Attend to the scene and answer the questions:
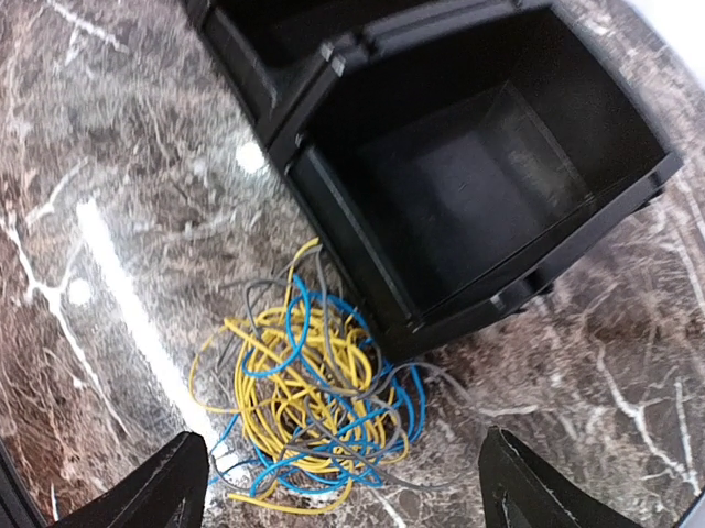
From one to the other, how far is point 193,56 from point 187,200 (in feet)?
0.38

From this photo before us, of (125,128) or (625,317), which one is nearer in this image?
(625,317)

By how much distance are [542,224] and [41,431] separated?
0.35m

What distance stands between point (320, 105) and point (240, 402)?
0.15m

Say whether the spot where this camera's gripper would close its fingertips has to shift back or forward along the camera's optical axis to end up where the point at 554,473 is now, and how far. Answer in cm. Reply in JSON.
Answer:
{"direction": "back", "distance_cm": 2.7}

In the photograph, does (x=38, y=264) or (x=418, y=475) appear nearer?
(x=418, y=475)

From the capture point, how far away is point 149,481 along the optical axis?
0.07m

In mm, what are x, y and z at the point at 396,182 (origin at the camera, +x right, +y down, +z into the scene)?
(30, -47, 208)

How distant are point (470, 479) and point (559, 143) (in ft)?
0.70

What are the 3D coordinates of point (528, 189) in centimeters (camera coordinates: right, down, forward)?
(11.3, -4.6, 20.8)

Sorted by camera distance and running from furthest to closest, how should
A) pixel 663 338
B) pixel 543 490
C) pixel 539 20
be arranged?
pixel 663 338 > pixel 539 20 > pixel 543 490

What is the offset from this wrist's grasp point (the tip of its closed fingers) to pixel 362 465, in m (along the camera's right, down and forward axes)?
(0.011, 0.055, 0.088)

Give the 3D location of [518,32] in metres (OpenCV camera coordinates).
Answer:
(0.096, -0.127, 0.164)

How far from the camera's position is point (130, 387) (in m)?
0.19

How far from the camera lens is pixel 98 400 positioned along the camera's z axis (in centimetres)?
18.7

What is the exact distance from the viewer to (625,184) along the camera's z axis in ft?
0.48

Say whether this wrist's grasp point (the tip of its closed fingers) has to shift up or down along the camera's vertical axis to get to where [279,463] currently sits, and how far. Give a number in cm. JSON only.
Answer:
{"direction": "down", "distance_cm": 5.4}

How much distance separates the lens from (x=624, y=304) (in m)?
0.20

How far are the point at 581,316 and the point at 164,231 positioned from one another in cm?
25.6

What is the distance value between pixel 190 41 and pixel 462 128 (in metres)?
0.21

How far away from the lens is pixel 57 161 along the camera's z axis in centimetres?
21.7

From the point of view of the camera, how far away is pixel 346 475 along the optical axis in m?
0.18

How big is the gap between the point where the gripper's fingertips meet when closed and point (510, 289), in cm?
7.7

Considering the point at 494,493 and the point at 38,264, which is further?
the point at 38,264

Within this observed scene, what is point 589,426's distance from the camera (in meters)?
0.18

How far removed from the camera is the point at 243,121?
0.22 m

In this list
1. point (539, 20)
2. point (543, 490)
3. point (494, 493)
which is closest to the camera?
point (543, 490)
